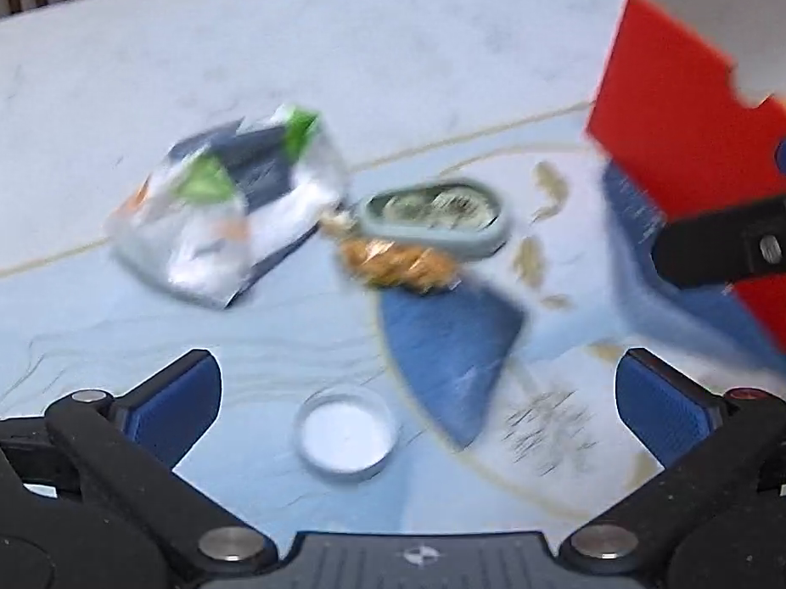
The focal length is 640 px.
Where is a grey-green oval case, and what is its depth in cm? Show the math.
Location: (461, 218)
Edges: (370, 196), (507, 229)
Apparent span = √((507 − 370)² + (229 − 196)²) = 141 px
Physical span ≈ 7.3 cm
Distance = focal length × physical span ÷ apparent span = 640 × 7.3 ÷ 141 = 33.1 cm
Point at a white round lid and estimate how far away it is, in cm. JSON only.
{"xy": [343, 425], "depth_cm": 24.8}
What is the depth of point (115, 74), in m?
0.414
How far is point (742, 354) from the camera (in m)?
0.296
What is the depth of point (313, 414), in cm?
25.1
